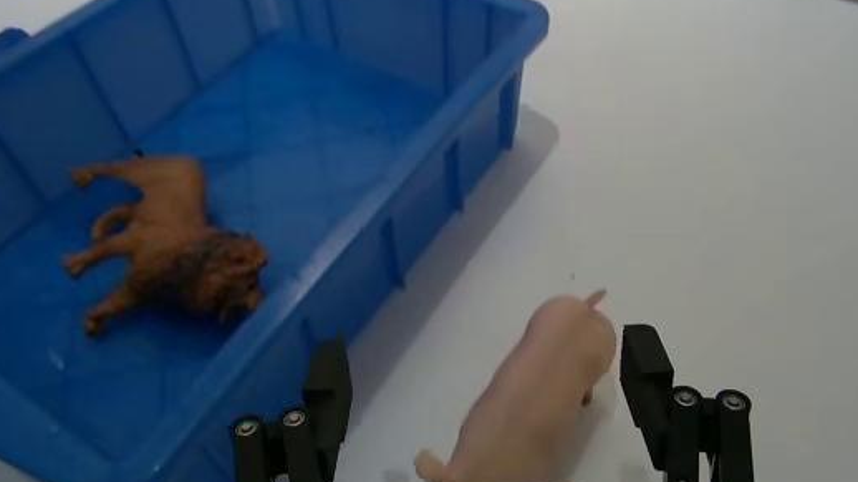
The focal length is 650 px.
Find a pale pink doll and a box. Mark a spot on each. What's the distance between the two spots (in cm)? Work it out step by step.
Pale pink doll: at (530, 388), depth ≈ 19.6 cm
Box: at (486, 14), depth ≈ 29.4 cm
Gap across the image ≈ 13.9 cm
Depth gap = 29.4 - 19.6 = 9.8 cm
Straight-line distance = √(gap across the image² + depth gap²) = √(13.9² + 9.8²) = 17.0 cm
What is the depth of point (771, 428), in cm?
23.5
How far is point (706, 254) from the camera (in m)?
0.287
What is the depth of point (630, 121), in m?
0.341
